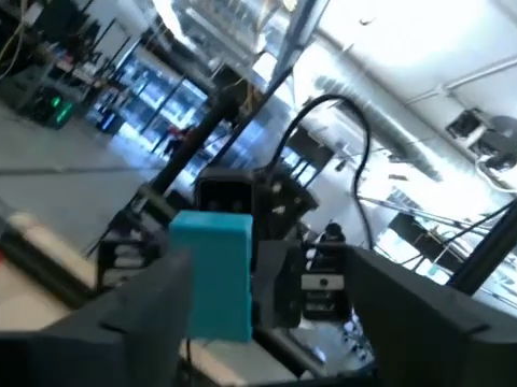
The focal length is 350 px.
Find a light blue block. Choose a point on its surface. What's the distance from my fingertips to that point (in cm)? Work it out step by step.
Where the fingertips would meet: pixel (268, 258), depth ≈ 11.0 cm
Light blue block: pixel (210, 232), depth ≈ 13.8 cm
Ahead = object depth − fingertip depth = 13.8 − 11.0 = 2.8 cm
Right of the fingertips ≈ -2.0 cm
Down from the fingertips ≈ -0.5 cm
Distance = √(ahead² + right² + down²) = √(2.8² + (-2.0)² + (-0.5)²) = 3.5 cm
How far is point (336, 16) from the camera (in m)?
3.34
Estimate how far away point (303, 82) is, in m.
4.46
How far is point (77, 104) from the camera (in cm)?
467.2
